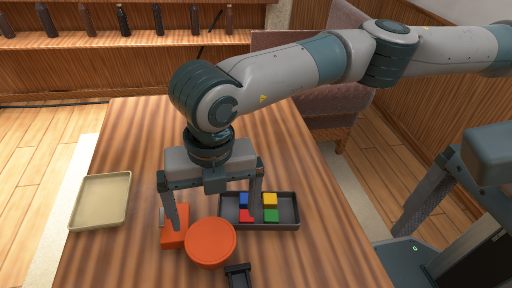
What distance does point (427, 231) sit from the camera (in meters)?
1.61

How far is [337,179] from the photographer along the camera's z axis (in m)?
1.86

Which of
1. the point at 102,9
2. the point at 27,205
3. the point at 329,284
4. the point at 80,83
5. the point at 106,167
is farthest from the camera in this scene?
the point at 80,83

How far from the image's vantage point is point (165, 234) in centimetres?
59.1

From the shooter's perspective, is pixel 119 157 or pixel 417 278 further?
pixel 417 278

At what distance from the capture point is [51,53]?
209.3cm

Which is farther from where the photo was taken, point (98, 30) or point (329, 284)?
point (98, 30)

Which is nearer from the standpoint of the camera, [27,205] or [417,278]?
[417,278]

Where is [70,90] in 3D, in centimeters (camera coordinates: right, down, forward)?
(-157.7, -45.5, 230.3)

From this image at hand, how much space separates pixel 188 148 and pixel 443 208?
1948 millimetres

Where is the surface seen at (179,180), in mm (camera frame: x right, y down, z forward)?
(-108, 52, 382)

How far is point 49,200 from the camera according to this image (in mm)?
1601

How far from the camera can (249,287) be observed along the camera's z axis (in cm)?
53.1

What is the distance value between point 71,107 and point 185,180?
239.5cm

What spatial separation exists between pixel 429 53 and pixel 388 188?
5.112 feet

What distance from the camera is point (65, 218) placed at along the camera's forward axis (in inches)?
59.63

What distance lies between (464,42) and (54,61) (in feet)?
8.56

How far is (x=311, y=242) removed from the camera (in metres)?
0.64

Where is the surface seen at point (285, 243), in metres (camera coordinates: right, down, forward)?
(0.069, 0.232, 0.631)

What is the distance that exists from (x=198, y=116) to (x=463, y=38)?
0.51m

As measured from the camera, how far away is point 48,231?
145.3cm

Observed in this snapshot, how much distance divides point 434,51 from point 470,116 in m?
1.59

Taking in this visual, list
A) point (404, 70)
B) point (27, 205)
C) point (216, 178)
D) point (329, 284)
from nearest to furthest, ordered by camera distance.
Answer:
point (216, 178), point (404, 70), point (329, 284), point (27, 205)
